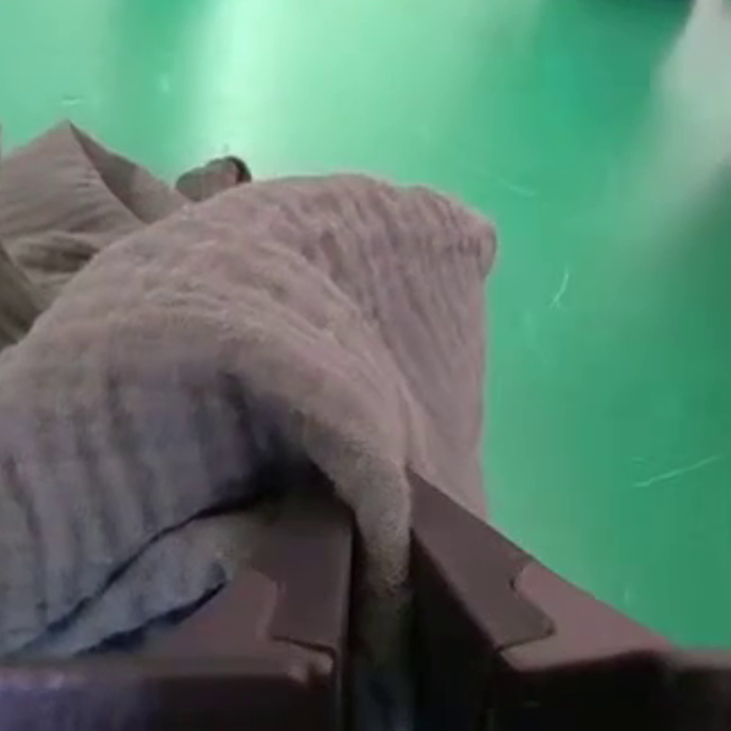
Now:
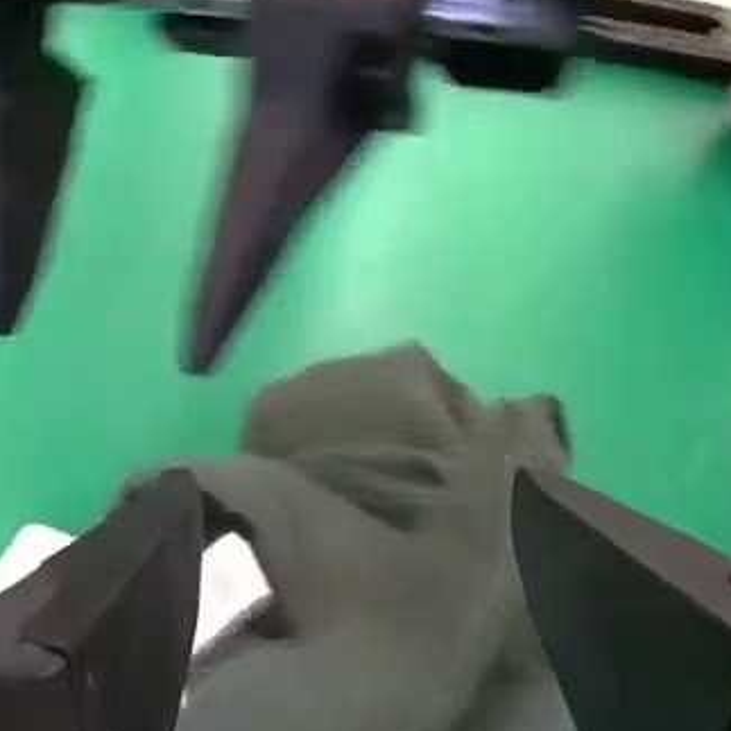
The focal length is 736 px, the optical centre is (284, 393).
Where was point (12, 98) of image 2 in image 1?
moved
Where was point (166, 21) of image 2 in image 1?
moved
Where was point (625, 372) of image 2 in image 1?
[482, 193]
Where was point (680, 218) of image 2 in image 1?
[535, 27]
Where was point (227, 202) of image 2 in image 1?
moved
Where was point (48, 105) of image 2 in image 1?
moved
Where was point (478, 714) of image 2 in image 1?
hidden
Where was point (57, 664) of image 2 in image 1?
on the gripper
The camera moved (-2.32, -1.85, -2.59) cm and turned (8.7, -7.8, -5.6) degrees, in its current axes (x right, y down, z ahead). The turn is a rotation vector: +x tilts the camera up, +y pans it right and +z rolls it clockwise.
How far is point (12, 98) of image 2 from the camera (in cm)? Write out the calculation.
Same point in image 1: it moved, so can't triangulate
Depth by eye ≈ 15.4 cm
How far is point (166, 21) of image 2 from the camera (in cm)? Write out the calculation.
Same point in image 1: it moved, so can't triangulate
Depth by eye ≈ 17.2 cm
